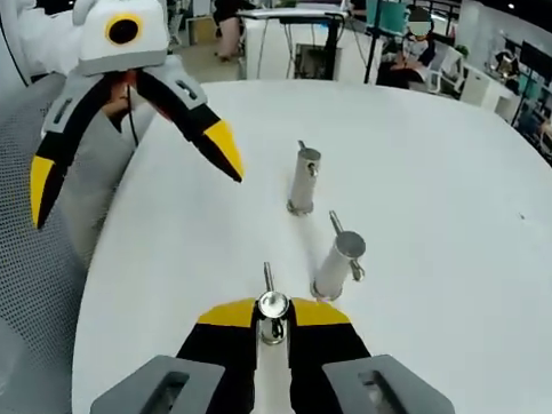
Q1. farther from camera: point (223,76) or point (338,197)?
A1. Point (223,76).

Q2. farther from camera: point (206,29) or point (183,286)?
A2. Point (206,29).

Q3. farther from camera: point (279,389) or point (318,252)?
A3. Point (318,252).

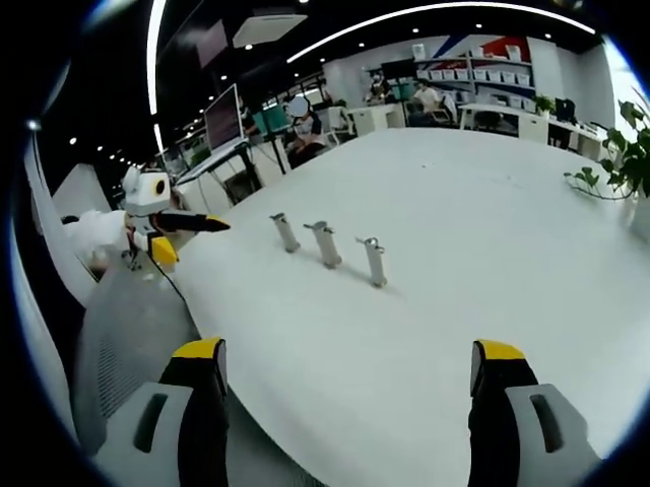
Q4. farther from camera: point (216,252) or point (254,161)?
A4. Point (254,161).

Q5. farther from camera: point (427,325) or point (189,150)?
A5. Point (189,150).

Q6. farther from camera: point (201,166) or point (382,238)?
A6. Point (201,166).

